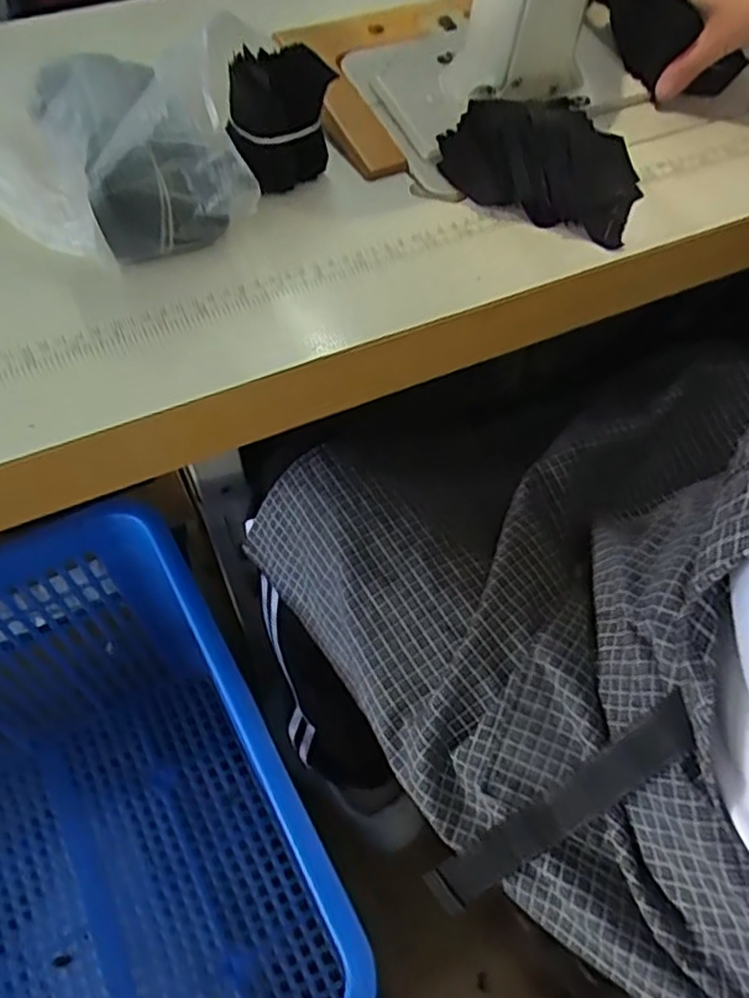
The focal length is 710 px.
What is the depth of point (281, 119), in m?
0.460
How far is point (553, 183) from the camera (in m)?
0.450
